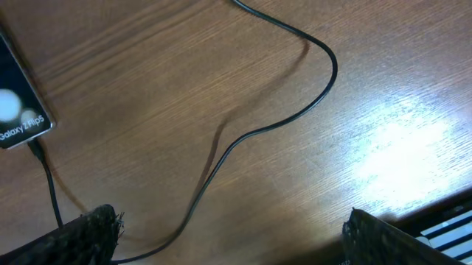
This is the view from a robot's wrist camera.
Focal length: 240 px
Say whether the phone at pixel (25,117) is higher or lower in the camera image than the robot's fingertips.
Higher.

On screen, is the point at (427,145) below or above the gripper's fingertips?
Above.

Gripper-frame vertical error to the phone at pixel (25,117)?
25 mm down.

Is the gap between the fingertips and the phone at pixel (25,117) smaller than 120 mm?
No.

